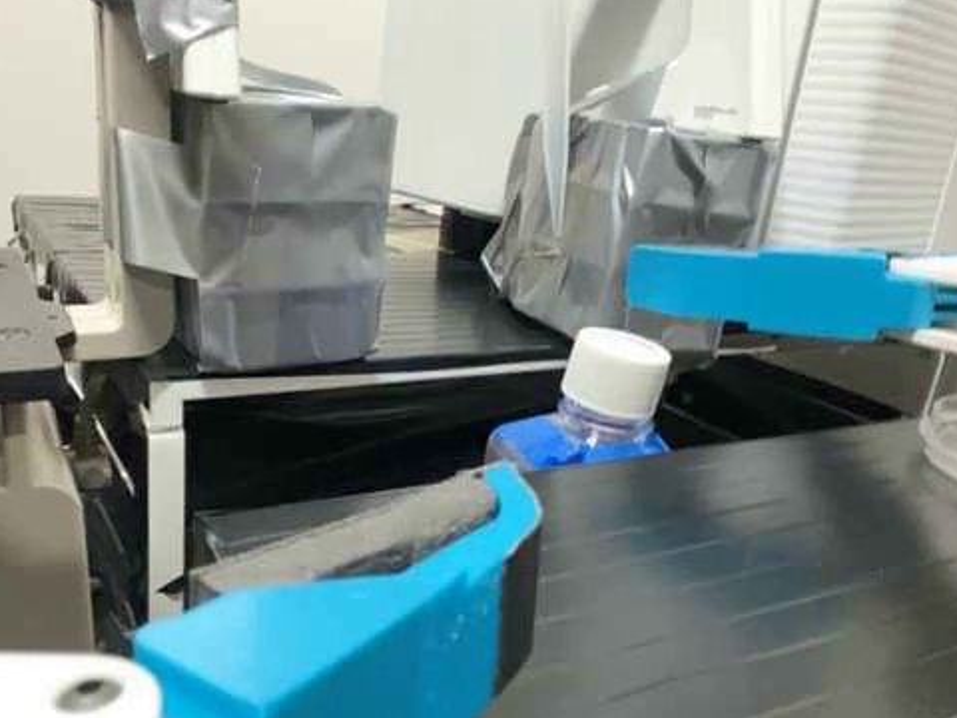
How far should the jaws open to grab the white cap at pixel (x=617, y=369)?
3.7cm
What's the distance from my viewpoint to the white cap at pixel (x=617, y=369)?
34.2cm
